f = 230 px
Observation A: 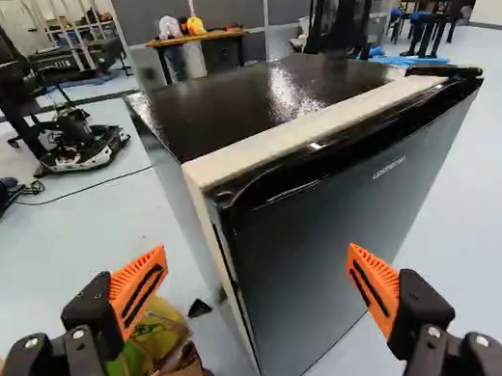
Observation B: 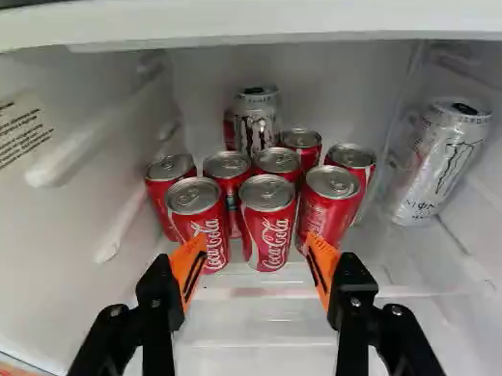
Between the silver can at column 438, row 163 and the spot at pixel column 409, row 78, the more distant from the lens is the spot at pixel column 409, row 78.
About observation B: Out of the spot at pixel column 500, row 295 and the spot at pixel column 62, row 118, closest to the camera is the spot at pixel column 62, row 118.
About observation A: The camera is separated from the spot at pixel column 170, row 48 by 287.4 centimetres.
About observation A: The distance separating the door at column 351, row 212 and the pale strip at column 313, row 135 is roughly 11.9 centimetres.
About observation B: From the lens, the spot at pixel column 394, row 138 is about 40.5 centimetres away.
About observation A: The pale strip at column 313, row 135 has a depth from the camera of 24.5 centimetres.
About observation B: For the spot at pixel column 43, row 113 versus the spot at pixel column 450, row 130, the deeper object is the spot at pixel column 450, row 130.
